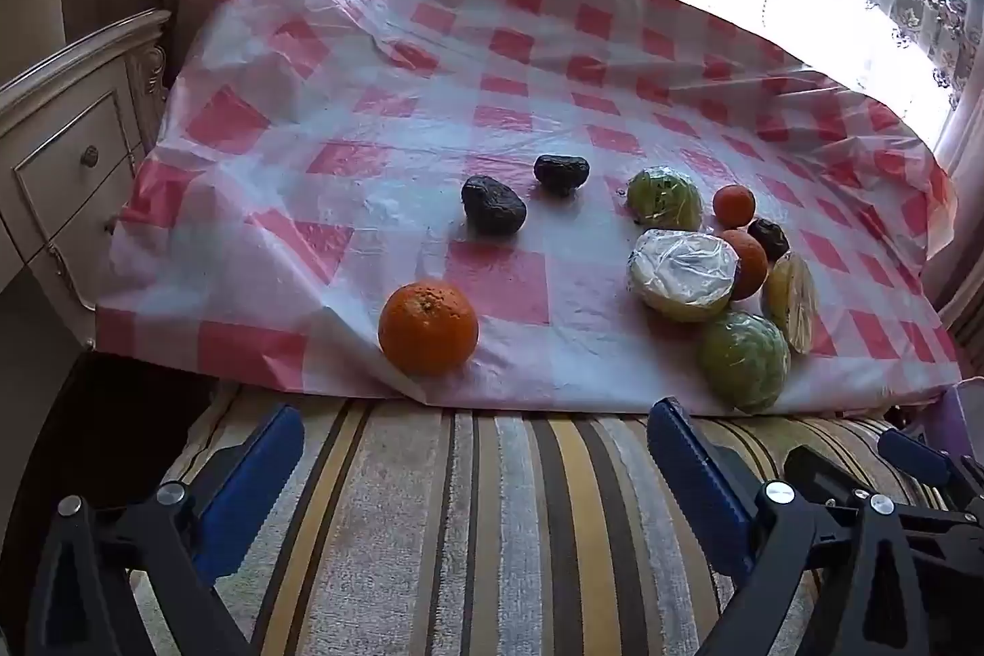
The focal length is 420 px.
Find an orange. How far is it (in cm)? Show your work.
Position in the image: (426, 323)
Endpoints: (378, 328), (478, 328)
Apparent size = 478 - 378 = 100 px
True size ≈ 4.1 cm
Depth = focal length * true size / apparent size = 420 * 4.1 / 100 = 17.2 cm
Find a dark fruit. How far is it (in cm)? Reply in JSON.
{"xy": [494, 210], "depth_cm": 23.3}
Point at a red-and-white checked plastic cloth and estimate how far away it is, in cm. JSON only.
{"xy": [336, 103], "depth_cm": 35.1}
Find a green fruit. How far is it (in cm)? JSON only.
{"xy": [743, 347], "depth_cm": 17.4}
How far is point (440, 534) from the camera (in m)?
0.12
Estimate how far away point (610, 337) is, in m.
0.21
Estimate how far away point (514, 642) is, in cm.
8.4
